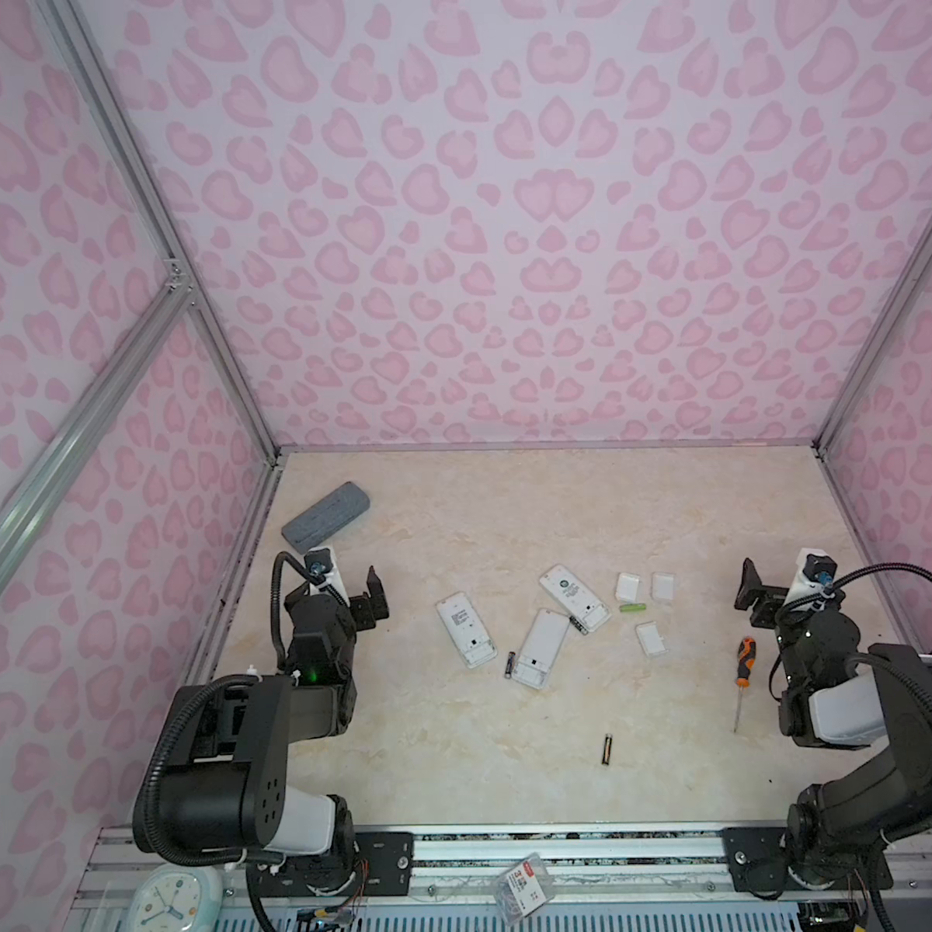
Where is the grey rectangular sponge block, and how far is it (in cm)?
(342, 506), 108.9 cm
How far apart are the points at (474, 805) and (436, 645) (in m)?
0.244
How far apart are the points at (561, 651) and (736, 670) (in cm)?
27.5
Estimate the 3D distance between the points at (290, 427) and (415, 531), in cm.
37.5
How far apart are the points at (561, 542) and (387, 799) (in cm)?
50.9
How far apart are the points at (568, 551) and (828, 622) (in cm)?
45.8
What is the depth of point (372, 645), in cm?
94.3
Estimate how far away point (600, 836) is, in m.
0.778
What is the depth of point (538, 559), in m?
1.061
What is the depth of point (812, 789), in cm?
67.2
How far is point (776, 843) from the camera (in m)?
0.757
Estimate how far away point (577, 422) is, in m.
1.225
